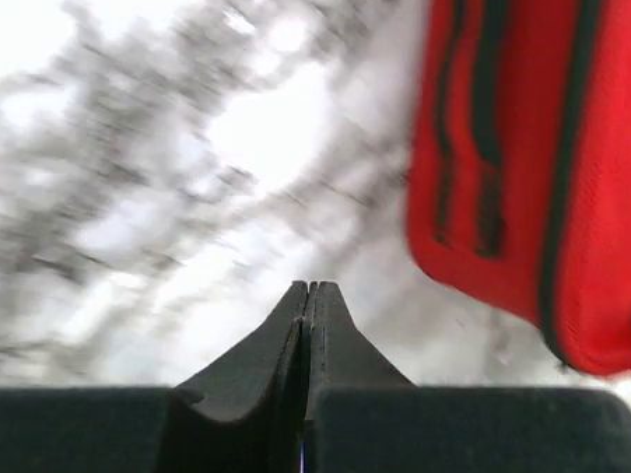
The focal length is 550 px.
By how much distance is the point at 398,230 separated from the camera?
0.837ft

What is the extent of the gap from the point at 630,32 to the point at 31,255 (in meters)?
0.205

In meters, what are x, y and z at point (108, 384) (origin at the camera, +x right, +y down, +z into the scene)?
(-0.078, 0.056, 0.211)

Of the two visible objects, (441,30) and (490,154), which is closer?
(490,154)

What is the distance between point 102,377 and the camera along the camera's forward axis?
0.209 metres

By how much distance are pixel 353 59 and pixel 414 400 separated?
8.32 inches

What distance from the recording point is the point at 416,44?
0.784 feet

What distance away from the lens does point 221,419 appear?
4.4 cm

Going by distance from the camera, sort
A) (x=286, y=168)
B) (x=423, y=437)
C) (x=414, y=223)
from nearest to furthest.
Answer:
1. (x=423, y=437)
2. (x=286, y=168)
3. (x=414, y=223)

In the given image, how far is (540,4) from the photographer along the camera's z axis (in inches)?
6.85

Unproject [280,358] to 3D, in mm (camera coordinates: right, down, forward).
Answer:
(-6, 20, 92)

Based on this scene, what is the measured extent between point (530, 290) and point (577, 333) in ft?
0.066

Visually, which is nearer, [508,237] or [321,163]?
[508,237]

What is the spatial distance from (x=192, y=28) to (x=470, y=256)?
13.6 centimetres

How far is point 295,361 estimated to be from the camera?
9.2 centimetres

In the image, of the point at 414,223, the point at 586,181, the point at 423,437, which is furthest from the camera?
the point at 414,223

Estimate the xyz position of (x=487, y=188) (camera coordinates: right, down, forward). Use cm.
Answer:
(6.5, -1.8, 20.3)

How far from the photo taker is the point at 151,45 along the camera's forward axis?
19.3 cm

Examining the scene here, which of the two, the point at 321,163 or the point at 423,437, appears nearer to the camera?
the point at 423,437

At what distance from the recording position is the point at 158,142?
20.1cm

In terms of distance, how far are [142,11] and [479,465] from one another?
7.67 inches

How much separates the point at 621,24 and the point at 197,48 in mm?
140

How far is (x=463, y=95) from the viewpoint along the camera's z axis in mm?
213
